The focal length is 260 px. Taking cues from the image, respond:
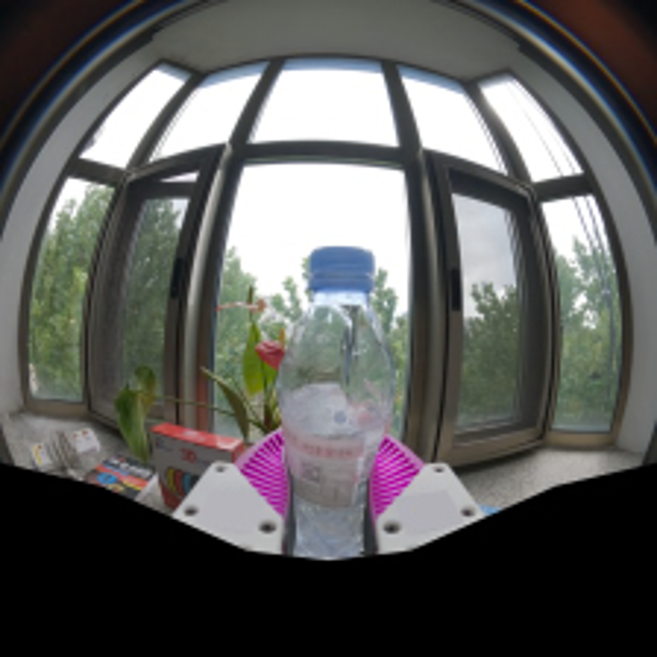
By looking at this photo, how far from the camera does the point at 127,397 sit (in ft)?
1.220

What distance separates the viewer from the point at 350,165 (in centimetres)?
82.2

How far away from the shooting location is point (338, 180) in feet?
2.667

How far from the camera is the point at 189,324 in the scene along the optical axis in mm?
682

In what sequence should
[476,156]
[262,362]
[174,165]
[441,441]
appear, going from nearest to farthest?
[262,362]
[441,441]
[174,165]
[476,156]

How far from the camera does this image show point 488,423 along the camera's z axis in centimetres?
75.2

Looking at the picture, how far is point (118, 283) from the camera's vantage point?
0.765m

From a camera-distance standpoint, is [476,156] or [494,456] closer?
[494,456]

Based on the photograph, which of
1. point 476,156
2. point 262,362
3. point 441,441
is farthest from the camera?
point 476,156

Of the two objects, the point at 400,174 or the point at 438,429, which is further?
the point at 400,174

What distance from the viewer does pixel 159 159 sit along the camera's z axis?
71.5 cm

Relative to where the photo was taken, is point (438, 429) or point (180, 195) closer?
point (438, 429)

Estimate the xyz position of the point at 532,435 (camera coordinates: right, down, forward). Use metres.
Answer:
(0.766, 0.407, 0.657)

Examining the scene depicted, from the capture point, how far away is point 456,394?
2.154 feet

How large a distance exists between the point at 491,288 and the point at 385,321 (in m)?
0.415

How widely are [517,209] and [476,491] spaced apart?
1.077m

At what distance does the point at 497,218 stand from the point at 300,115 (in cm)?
95.0

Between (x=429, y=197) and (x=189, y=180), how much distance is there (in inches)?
36.49

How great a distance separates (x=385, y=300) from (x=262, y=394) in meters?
0.479

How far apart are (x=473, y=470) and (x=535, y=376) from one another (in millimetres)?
429

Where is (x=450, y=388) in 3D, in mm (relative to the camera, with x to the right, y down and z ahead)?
(343, 172, 655)

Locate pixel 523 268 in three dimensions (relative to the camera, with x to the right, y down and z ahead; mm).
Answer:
(774, -236, 777)

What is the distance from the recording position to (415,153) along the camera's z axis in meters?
0.807
